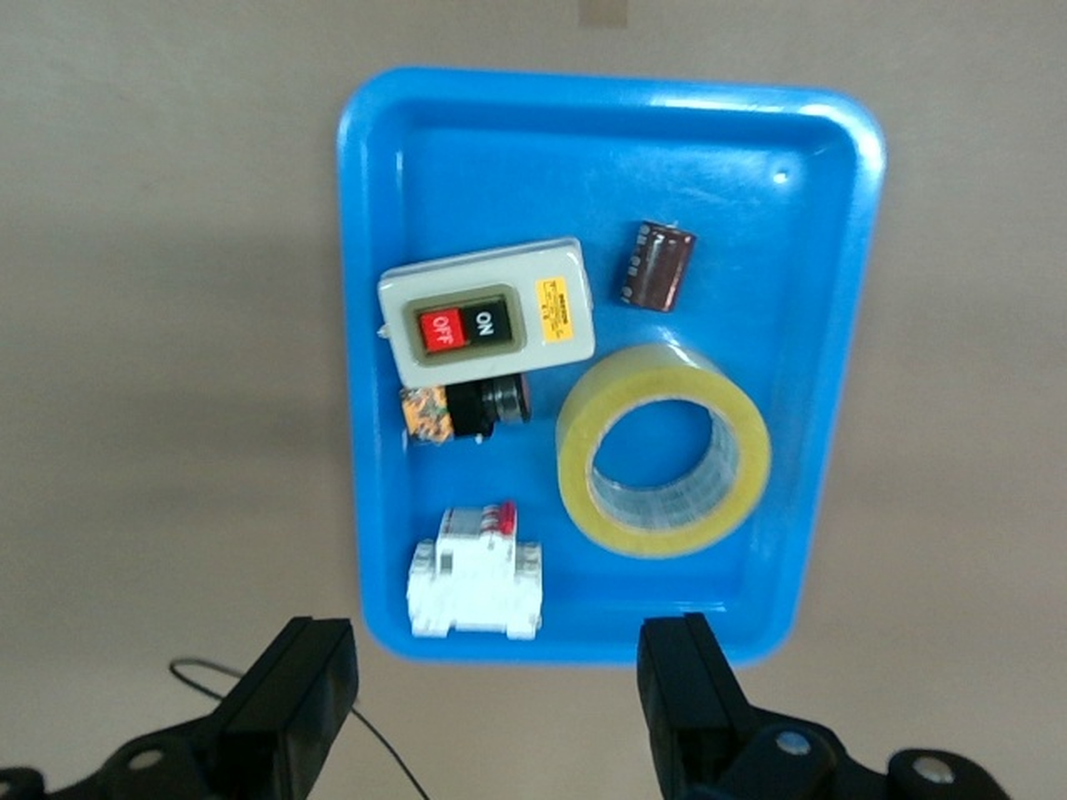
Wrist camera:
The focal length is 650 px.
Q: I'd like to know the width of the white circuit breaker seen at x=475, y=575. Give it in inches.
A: 3.0 in wide.
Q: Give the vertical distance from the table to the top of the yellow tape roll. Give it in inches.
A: It reaches 1.9 in.
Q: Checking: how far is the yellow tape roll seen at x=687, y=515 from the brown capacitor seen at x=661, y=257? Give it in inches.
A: That's roughly 5.6 in.
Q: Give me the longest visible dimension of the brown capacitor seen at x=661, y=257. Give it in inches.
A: My estimate is 1.6 in.
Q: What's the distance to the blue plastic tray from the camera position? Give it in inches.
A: It's 13.4 in away.
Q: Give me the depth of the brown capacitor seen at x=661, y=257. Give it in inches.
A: Maybe 12.9 in.
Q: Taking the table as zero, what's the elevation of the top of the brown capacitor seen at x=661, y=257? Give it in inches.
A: It reaches 1.0 in.
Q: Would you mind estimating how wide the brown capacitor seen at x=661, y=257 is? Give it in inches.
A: It's about 1.1 in across.
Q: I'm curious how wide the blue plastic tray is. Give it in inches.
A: Best guess: 10.3 in.
